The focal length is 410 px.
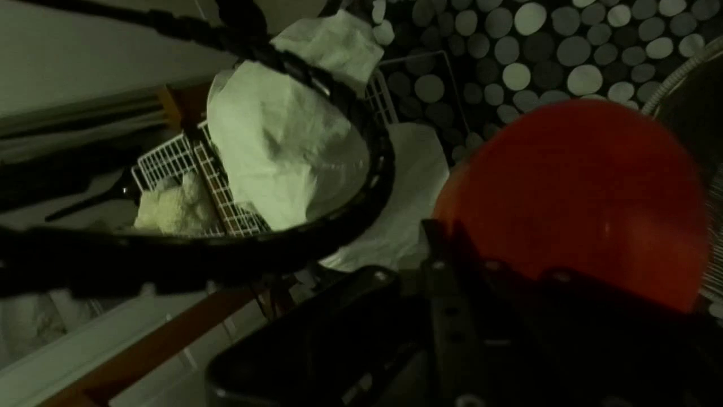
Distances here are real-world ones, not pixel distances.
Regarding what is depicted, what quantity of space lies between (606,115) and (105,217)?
2.489 meters

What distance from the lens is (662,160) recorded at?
173 mm

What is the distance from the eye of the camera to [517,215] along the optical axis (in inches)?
7.95

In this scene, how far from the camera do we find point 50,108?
1.594 m

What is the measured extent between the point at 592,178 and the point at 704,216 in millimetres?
44

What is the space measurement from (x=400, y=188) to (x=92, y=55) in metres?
1.698

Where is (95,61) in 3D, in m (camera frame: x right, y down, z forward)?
(-1.101, -0.585, 1.695)

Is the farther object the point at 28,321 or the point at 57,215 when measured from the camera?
the point at 57,215

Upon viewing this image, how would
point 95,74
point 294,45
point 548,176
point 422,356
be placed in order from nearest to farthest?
point 422,356 → point 548,176 → point 294,45 → point 95,74

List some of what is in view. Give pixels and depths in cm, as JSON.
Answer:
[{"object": "bowl", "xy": [582, 198], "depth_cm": 20.0}]

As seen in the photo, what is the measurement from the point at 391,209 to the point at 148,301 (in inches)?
61.31

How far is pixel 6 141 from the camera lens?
68.65 inches

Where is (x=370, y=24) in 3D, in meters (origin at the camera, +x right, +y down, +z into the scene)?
(0.011, -0.363, 0.831)

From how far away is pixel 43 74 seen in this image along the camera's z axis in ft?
5.150

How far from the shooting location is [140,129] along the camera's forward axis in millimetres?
2099

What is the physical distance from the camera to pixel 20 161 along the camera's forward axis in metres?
1.794

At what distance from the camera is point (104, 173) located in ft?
6.540

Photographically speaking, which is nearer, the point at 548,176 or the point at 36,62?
the point at 548,176
